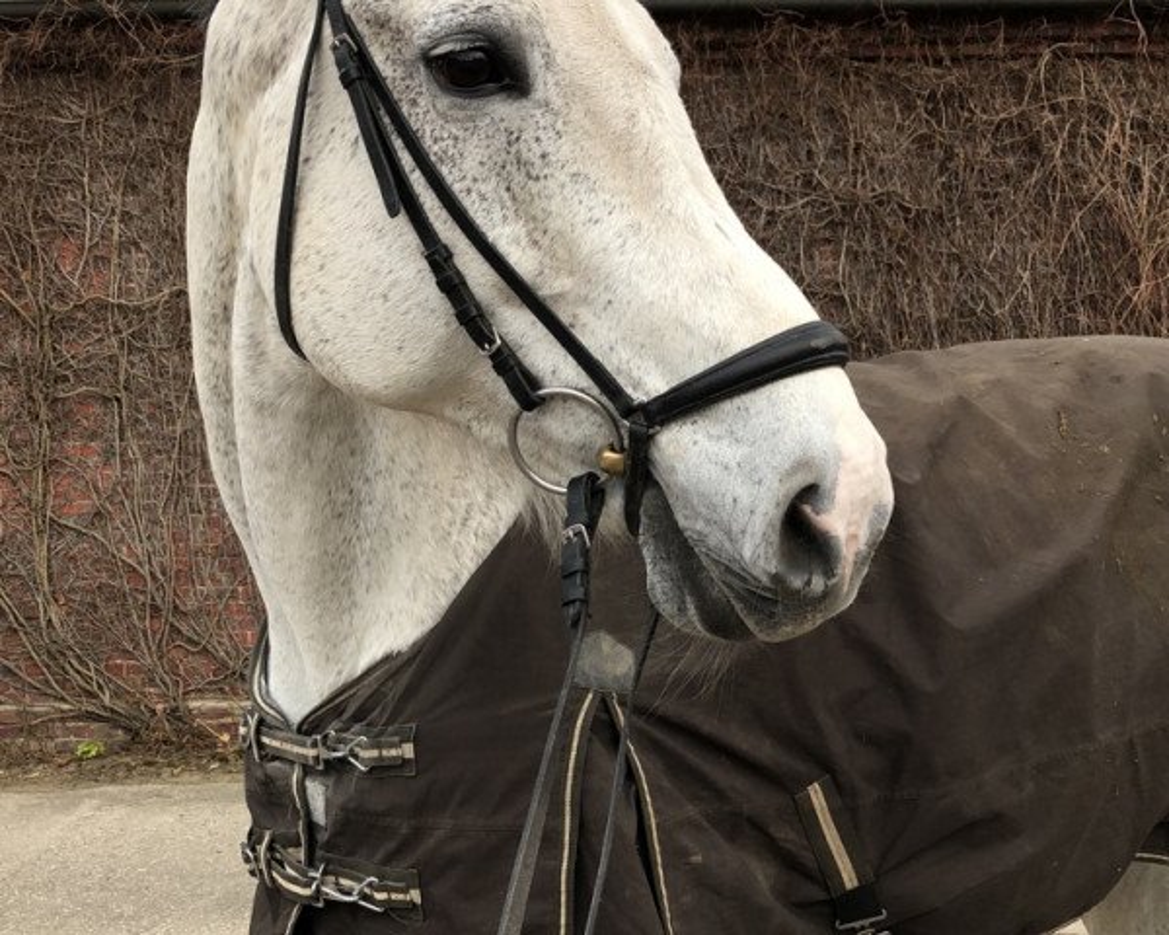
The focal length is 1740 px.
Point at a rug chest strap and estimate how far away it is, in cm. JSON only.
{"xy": [332, 747], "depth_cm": 133.6}
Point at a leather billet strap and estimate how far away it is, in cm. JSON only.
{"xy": [332, 879], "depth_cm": 132.9}
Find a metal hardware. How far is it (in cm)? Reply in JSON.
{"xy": [573, 398], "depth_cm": 120.1}
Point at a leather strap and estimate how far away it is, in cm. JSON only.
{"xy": [751, 371], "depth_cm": 112.1}
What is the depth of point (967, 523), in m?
1.485
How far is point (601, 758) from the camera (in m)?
1.304
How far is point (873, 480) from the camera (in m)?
1.120
